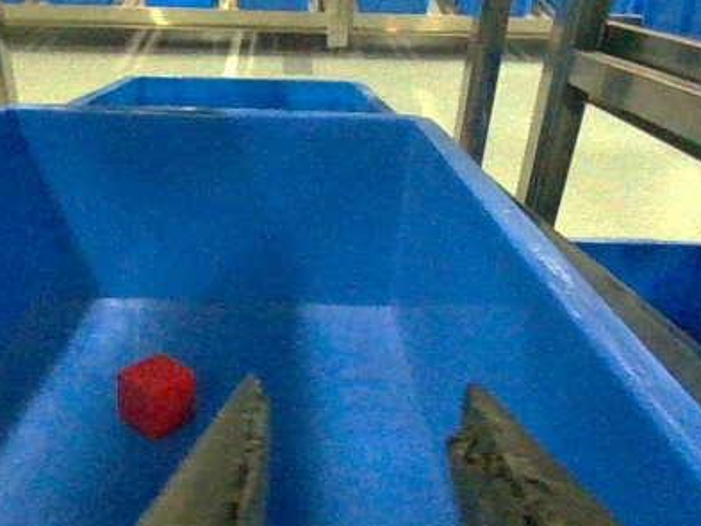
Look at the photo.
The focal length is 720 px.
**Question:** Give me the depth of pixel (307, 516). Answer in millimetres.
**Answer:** 397 millimetres

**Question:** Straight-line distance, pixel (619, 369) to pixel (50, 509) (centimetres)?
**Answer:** 31.0 centimetres

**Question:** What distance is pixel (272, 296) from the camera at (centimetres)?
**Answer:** 62.3 centimetres

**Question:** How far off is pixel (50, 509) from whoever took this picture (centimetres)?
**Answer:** 38.3 centimetres

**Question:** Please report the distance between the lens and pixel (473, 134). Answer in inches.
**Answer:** 39.2 inches

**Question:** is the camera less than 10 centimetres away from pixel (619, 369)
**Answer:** no

